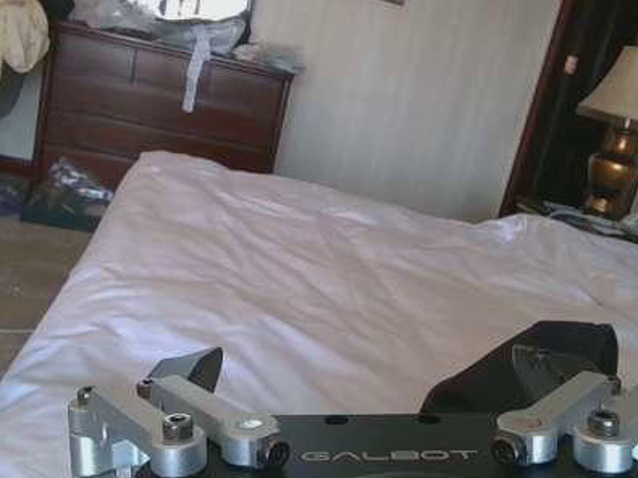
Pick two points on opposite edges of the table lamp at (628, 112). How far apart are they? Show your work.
Physical span: about 59.8 cm
Opposite edges: (626, 188), (630, 48)
Span in pixels = sqrt((630 - 626)^2 + (188 - 48)^2) = 140 px
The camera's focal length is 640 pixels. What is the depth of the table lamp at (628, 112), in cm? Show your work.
Depth = focal length * physical span / span in pixels = 640 * 59.8 / 140 = 273.4 cm
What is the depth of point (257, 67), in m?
3.174
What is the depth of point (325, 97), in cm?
378.5
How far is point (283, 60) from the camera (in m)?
3.226
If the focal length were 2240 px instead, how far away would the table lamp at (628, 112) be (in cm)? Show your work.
Depth = focal length * physical span / span in pixels = 2240 * 59.8 / 140 = 956.8 cm
